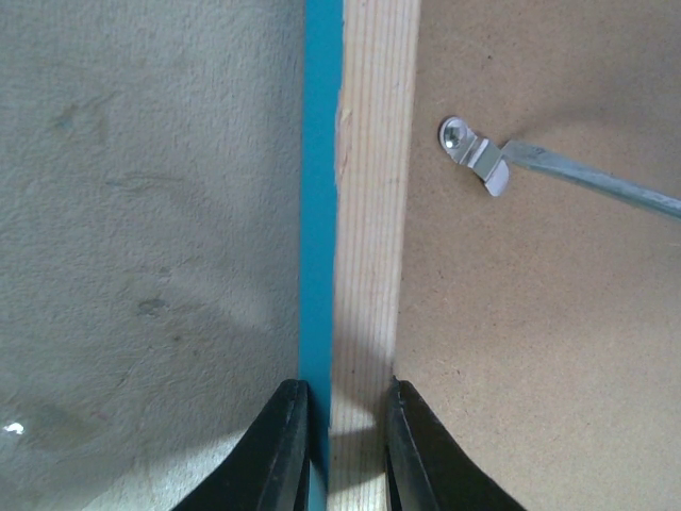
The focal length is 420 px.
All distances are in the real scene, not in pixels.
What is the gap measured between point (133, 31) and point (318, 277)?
54 millimetres

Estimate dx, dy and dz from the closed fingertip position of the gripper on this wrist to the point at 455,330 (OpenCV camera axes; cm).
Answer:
(3.1, -1.3, 2.2)

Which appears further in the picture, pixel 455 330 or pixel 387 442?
pixel 455 330

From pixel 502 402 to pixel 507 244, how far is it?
0.179 ft

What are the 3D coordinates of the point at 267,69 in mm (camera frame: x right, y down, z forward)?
(-15, -37, 81)

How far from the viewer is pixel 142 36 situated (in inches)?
2.82

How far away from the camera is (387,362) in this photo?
82 millimetres

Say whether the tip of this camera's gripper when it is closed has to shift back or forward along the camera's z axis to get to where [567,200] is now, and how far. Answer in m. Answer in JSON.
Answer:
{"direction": "forward", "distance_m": 0.027}

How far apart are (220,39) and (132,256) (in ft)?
0.143

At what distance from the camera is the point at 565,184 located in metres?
0.119

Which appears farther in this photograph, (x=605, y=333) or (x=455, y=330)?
(x=605, y=333)

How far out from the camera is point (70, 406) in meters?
0.079

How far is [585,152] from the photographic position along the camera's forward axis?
0.119 m

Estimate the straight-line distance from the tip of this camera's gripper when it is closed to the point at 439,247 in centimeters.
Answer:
4.5

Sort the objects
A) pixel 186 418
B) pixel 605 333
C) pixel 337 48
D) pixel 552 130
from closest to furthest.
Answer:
pixel 337 48
pixel 186 418
pixel 552 130
pixel 605 333

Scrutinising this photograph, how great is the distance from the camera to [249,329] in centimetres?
9.1

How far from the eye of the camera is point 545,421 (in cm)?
14.7

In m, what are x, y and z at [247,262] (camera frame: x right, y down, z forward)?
(-0.020, 0.001, 0.088)

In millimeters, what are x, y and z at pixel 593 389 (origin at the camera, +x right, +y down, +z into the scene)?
(95, 50, 155)

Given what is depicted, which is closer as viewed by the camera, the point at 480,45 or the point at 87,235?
the point at 87,235

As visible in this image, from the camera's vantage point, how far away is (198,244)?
8.3cm

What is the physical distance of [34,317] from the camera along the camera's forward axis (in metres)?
0.074

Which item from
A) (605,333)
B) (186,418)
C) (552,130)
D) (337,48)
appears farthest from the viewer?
(605,333)

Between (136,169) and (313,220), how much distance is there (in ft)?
0.111

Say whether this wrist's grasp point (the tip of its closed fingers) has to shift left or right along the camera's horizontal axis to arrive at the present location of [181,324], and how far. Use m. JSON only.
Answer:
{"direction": "left", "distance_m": 0.034}

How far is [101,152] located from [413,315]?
7.7 centimetres

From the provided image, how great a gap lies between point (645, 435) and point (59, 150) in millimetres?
233
